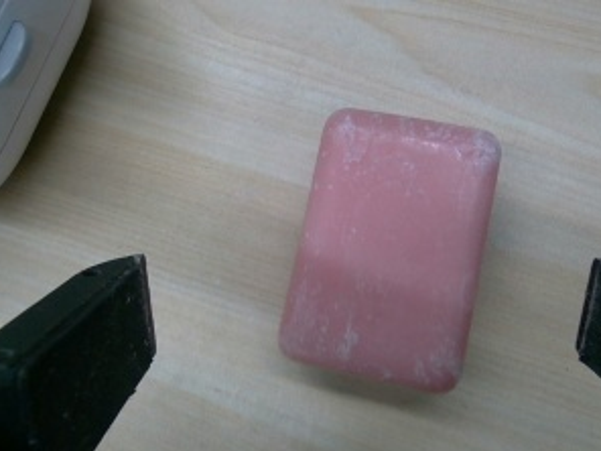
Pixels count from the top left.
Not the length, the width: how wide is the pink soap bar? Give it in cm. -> 4.9 centimeters.
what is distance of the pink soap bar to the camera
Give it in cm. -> 12.1 centimeters.
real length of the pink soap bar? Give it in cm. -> 7.3 centimeters.
